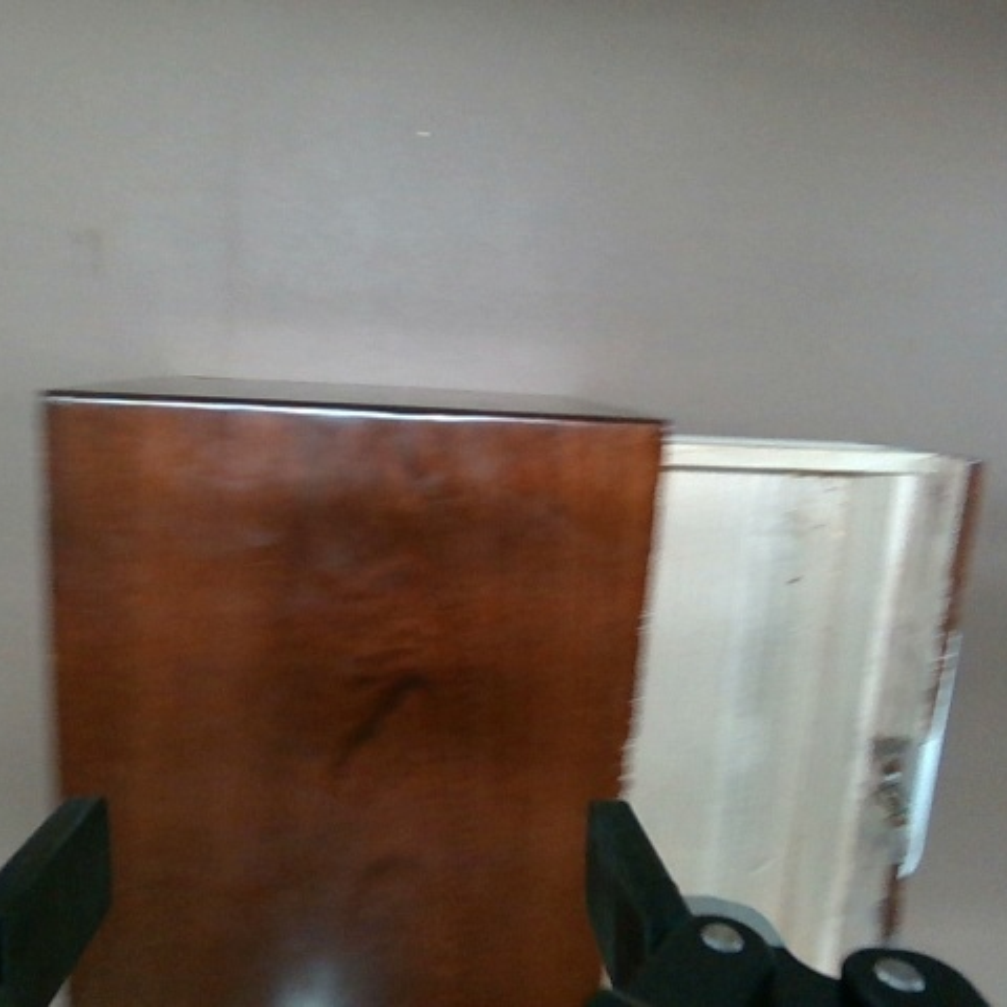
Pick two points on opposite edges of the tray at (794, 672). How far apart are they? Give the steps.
True span: about 41.8 cm
Edges: (57, 693), (950, 689)
Span in pixels = sqrt((950 - 57)^2 + (693 - 689)^2) = 893 px
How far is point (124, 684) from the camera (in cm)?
35.1
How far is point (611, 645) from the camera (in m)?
0.352
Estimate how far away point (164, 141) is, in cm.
50.4
